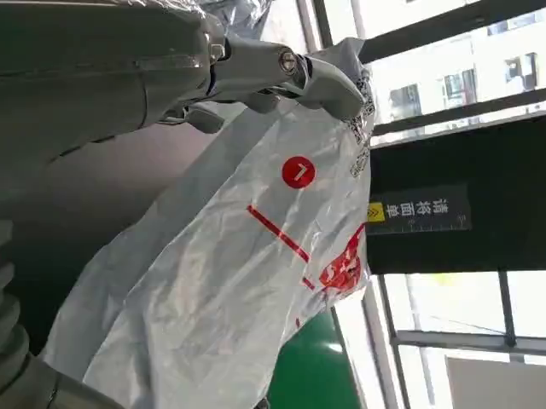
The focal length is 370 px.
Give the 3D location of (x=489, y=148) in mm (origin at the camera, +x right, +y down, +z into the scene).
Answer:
(196, -51, 330)

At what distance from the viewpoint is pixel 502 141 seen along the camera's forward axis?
324 mm

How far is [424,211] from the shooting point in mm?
371

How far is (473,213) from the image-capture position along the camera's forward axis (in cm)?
35.0

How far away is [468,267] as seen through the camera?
0.37 meters

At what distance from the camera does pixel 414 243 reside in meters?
0.39

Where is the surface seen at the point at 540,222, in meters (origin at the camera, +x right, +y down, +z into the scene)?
(0.240, 0.016, 0.326)

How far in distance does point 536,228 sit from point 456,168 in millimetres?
87

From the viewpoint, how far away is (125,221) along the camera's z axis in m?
0.36

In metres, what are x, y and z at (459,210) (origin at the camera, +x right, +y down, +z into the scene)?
(0.181, 0.006, 0.356)

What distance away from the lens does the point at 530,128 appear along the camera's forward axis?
31.2cm

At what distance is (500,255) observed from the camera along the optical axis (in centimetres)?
34.9

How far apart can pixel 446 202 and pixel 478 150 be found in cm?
5.6

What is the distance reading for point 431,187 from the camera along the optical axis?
362mm
